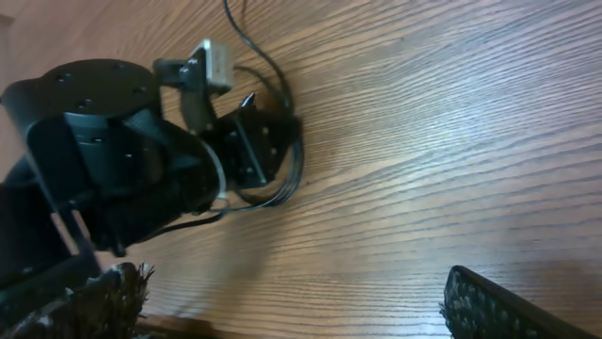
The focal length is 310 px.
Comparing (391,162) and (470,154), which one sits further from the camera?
(391,162)

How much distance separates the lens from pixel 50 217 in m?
0.190

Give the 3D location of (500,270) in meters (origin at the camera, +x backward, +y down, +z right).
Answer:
(-0.251, 0.085, 0.168)

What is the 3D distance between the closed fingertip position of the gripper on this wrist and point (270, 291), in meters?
0.310

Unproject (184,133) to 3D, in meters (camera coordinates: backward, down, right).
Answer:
(-0.240, -0.027, -0.090)

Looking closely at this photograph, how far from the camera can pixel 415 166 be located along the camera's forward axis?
0.930 ft

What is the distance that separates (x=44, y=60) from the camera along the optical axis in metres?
0.705

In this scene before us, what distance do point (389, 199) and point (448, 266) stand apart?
7.7 centimetres

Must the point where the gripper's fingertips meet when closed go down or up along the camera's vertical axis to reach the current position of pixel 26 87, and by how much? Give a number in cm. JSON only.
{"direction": "up", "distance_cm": 7.5}

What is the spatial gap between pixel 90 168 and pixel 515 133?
298mm

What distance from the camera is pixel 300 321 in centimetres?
35.8

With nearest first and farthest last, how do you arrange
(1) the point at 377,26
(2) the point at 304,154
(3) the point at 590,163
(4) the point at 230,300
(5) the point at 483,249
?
1. (3) the point at 590,163
2. (5) the point at 483,249
3. (1) the point at 377,26
4. (2) the point at 304,154
5. (4) the point at 230,300

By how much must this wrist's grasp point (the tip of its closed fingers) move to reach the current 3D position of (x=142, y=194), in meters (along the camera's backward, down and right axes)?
(-0.108, -0.017, -0.104)

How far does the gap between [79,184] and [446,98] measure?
0.279m

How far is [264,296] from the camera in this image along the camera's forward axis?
38.4 cm

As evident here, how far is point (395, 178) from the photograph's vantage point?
0.294 meters

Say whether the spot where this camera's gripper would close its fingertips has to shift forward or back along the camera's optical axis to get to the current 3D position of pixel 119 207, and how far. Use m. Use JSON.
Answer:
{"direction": "forward", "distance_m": 0.099}

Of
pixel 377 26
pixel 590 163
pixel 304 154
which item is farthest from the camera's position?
pixel 304 154

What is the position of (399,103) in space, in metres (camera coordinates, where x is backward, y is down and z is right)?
(-0.289, -0.061, 0.096)

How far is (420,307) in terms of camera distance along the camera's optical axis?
0.939 feet

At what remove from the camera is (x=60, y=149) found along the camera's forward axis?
0.149 meters

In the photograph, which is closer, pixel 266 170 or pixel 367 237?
pixel 266 170

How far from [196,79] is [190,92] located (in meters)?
0.014

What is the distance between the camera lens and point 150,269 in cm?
51.3

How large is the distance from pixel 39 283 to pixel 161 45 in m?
0.406

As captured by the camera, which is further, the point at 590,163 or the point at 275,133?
the point at 275,133

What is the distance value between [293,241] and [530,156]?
0.244 m
